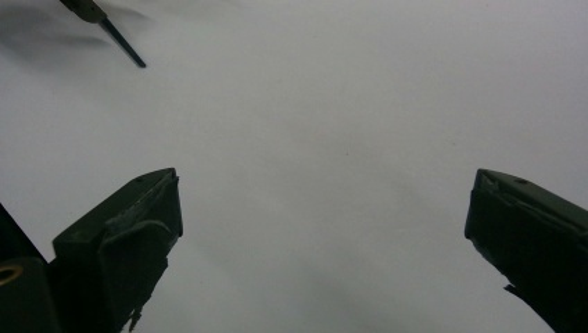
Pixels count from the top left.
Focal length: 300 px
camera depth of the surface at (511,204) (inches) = 2.9
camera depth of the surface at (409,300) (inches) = 6.0
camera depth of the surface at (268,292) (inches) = 6.1
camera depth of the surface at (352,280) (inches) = 6.2
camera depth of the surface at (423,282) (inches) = 6.2
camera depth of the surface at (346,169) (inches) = 7.7
